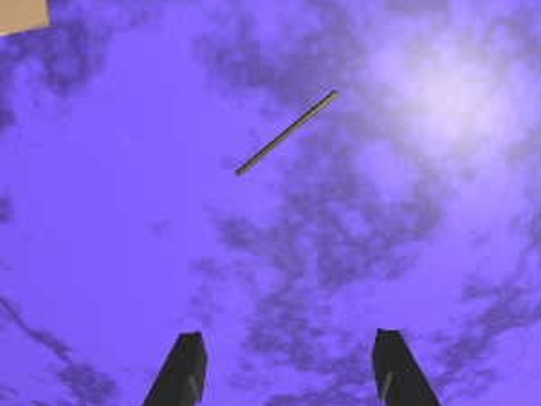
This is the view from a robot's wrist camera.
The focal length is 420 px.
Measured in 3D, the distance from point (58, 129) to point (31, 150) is twenty-seven millimetres.
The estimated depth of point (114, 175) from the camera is two hundred thirty-three millimetres.
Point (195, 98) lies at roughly two hundred seven millimetres from the camera.
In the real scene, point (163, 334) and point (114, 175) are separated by one hundred forty millimetres, point to point.
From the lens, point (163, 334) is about three hundred eight millimetres away.
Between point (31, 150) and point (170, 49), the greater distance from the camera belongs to point (31, 150).
